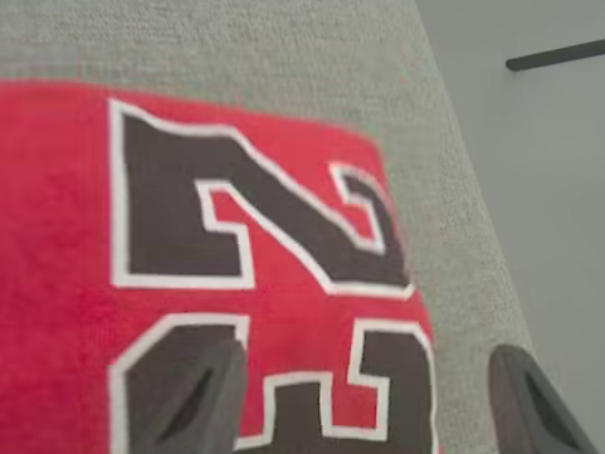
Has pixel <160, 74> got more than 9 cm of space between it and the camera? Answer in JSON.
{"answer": true}

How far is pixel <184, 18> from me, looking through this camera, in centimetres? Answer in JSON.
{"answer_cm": 22.2}

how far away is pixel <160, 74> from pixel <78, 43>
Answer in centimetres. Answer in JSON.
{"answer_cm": 2.6}

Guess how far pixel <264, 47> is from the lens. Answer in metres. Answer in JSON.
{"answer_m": 0.227}

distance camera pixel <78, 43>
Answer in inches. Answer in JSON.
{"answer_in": 8.0}

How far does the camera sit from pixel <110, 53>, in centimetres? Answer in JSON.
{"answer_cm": 20.5}

